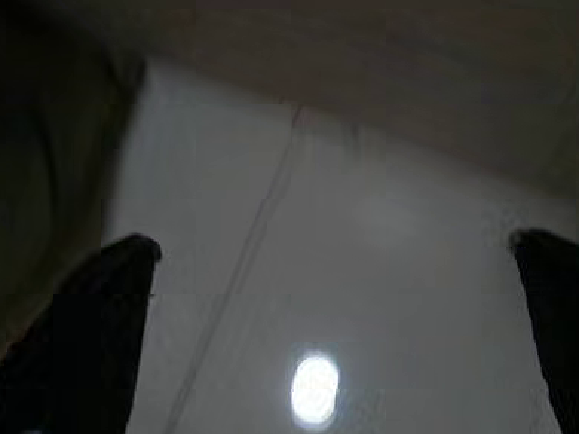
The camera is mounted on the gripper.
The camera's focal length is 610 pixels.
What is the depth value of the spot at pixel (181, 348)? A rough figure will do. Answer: 72 cm or so.
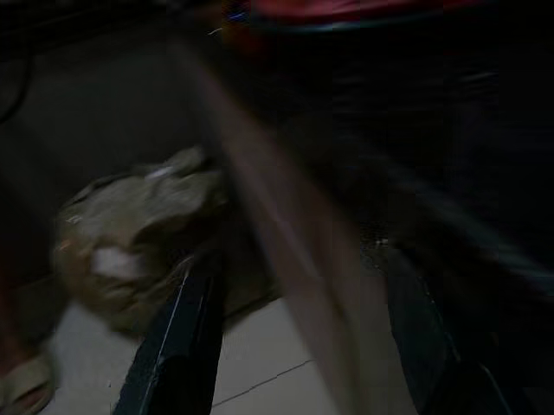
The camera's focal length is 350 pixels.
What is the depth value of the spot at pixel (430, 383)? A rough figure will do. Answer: 7 cm or so.
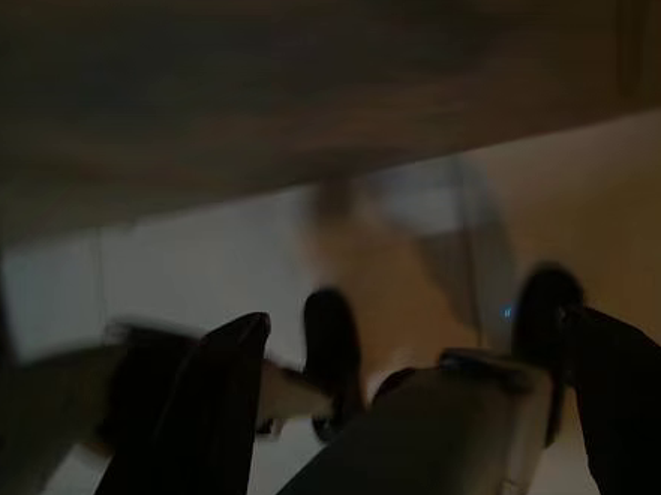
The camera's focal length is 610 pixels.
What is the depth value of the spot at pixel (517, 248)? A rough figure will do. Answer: 62 cm or so.
